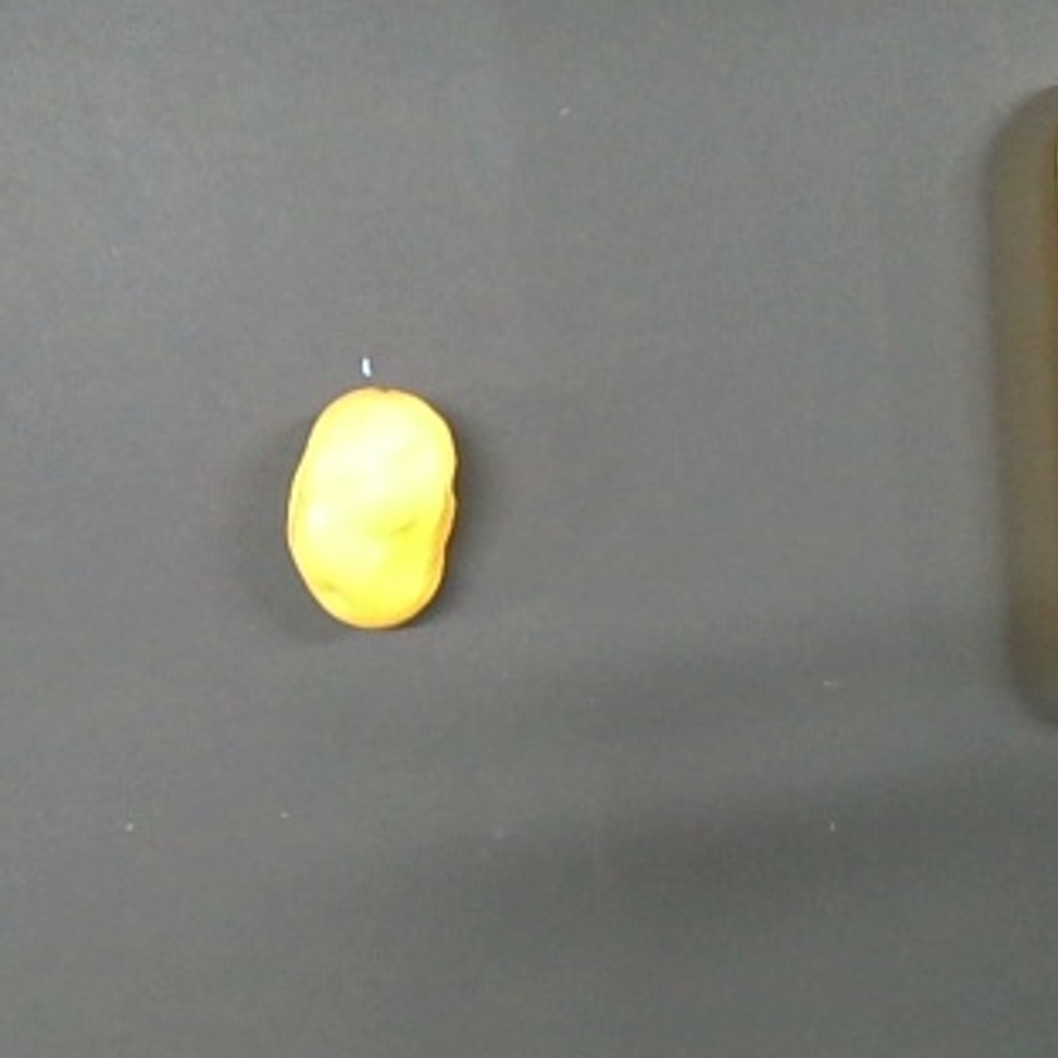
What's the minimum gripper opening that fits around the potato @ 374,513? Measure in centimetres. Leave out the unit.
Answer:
6.4
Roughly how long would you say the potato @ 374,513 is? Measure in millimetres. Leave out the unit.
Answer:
89
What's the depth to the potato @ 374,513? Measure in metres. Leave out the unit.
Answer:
0.484
